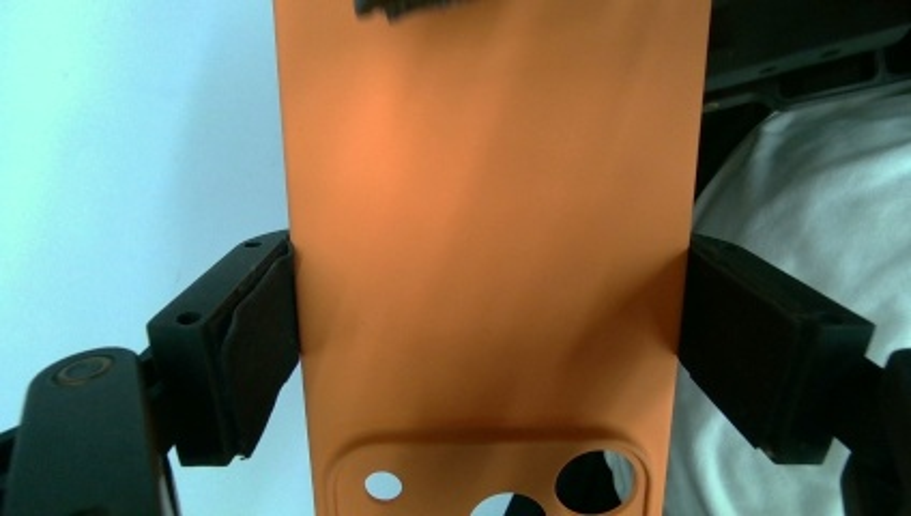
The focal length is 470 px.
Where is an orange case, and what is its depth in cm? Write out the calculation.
Pixel: (490, 117)
Endpoints: (297, 258), (684, 258)
Size in the image = 684 - 297 = 387 px
Real size ~ 6.7 cm
Distance = focal length * real size / size in the image = 470 * 6.7 / 387 = 8.1 cm
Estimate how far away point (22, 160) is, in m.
0.19
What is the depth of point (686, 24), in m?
0.07
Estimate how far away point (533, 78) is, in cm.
7.4
